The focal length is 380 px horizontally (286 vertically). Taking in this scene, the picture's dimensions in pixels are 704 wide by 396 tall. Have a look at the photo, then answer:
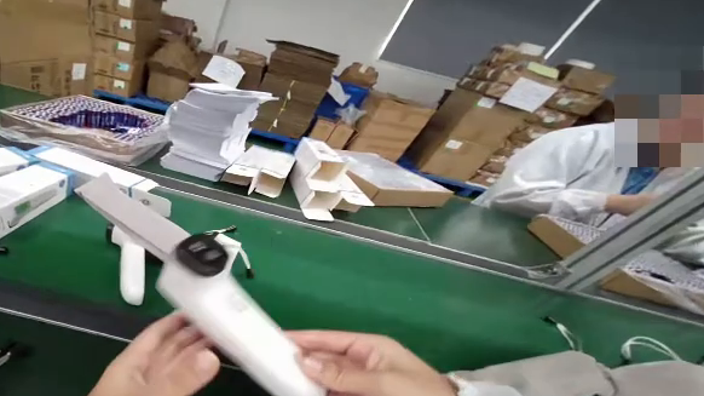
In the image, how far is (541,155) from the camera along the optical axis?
1119 mm

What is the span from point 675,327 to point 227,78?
2795 millimetres

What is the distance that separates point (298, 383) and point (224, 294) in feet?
0.27

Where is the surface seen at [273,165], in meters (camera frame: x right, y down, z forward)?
(-0.142, -0.078, 0.687)

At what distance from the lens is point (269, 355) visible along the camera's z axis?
0.651ft

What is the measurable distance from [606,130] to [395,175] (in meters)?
0.51

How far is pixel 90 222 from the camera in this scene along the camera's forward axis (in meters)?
0.42

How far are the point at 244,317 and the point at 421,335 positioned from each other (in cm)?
32.1

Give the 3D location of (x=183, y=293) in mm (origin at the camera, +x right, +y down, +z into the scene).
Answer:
(-90, 69, 184)

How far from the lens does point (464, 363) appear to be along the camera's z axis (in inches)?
17.90

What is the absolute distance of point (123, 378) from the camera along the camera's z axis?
16.1cm

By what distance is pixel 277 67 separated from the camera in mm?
3065

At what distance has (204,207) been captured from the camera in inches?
20.86

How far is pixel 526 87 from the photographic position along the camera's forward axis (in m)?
3.23

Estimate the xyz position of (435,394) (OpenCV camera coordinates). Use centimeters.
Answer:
(4.2, 13.6, 20.3)

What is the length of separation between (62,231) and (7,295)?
0.16 metres

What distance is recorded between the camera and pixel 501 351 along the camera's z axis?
1.660 feet

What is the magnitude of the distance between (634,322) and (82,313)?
0.81m
